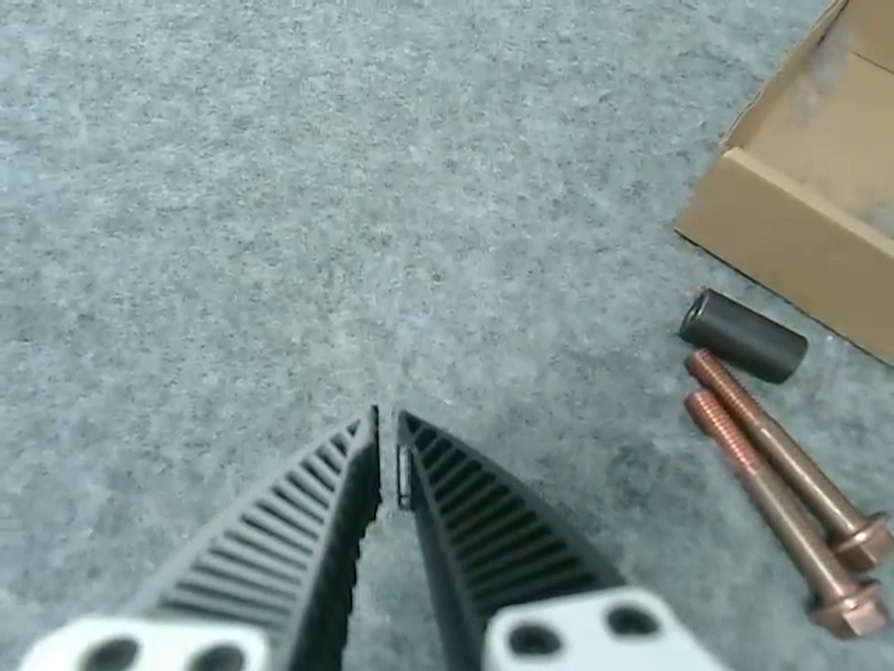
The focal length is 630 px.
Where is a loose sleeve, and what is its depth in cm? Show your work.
Location: (741, 334)
Opposite edges: (730, 364), (756, 312)
Apparent size = sqrt((756 - 730)^2 + (364 - 312)^2) = 58 px
Actual size: about 1.7 cm
Depth = focal length * actual size / apparent size = 630 * 1.7 / 58 = 18.5 cm
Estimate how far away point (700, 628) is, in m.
0.157
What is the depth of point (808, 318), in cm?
19.8
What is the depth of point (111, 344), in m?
0.183
